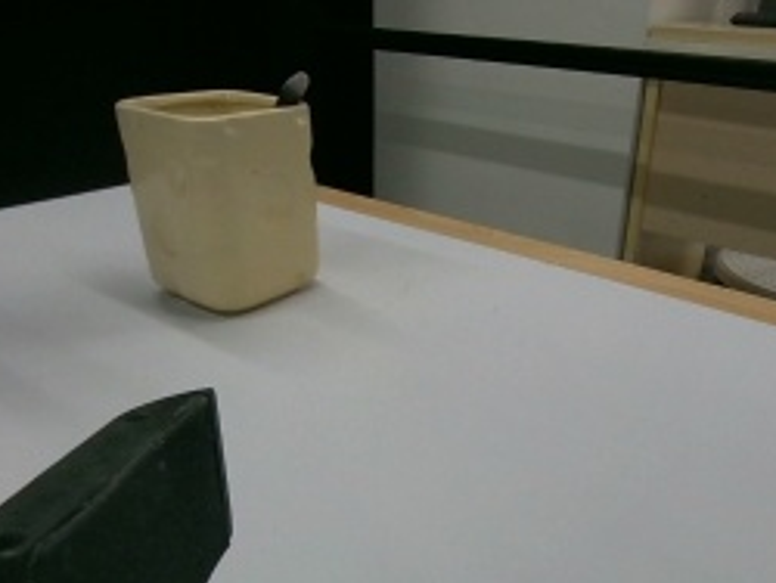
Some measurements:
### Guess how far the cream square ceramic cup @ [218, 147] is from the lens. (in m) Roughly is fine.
0.34

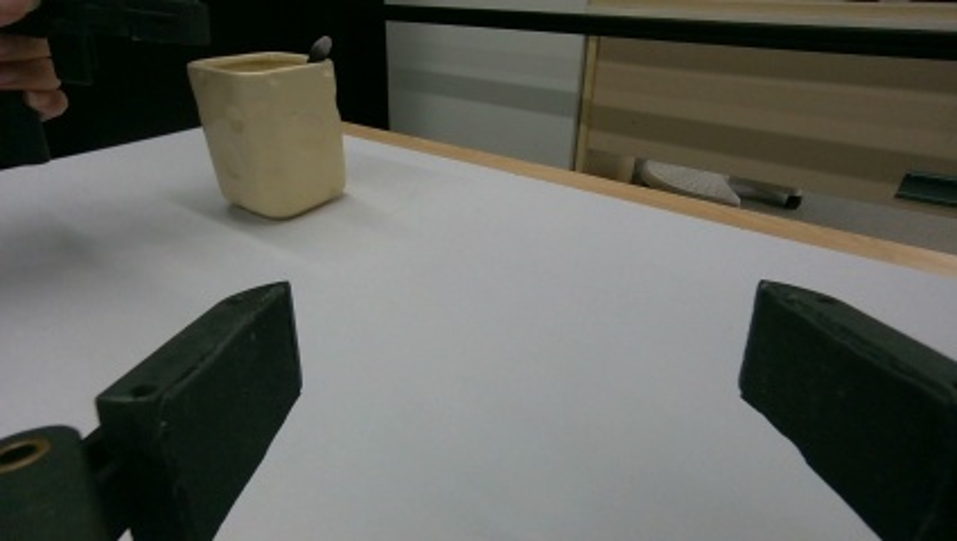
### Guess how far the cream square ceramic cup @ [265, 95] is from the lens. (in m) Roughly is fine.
0.33

